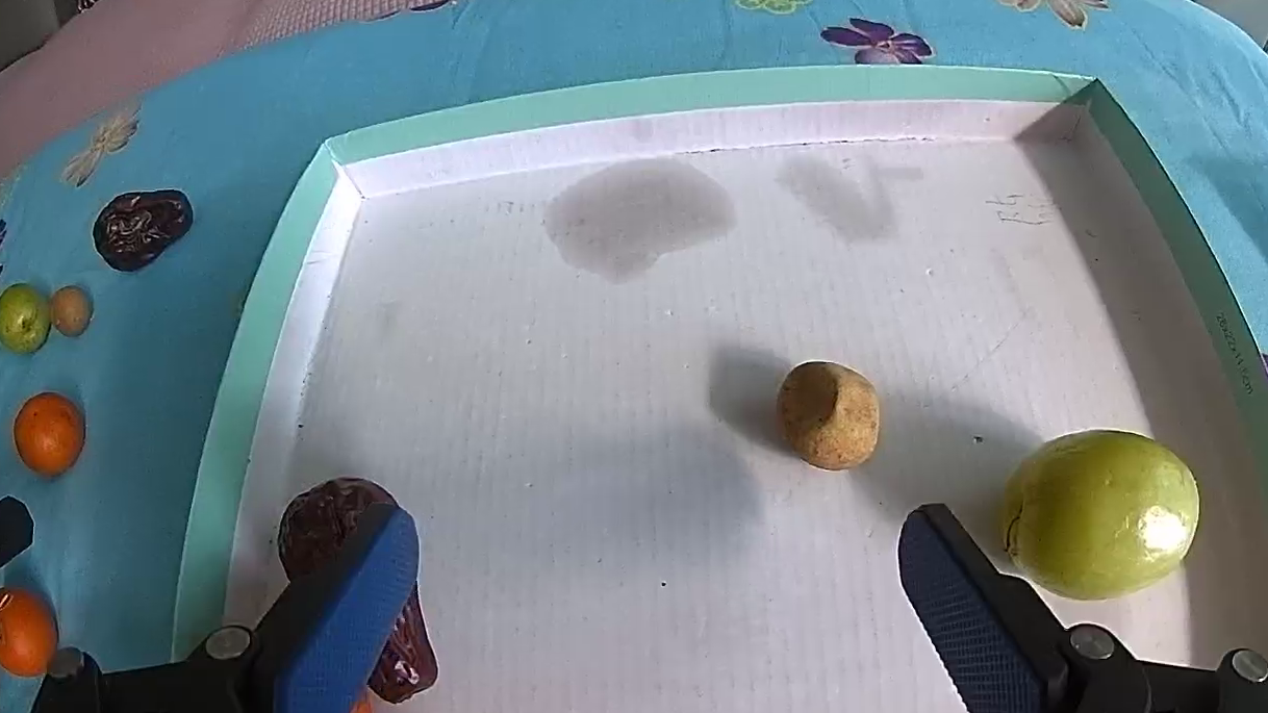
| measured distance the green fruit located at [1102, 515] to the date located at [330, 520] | 165 mm |
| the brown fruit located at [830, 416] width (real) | 24 mm |
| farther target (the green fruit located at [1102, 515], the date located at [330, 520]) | the date |
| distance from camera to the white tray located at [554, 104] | 201 mm |
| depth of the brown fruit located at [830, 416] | 135 mm |
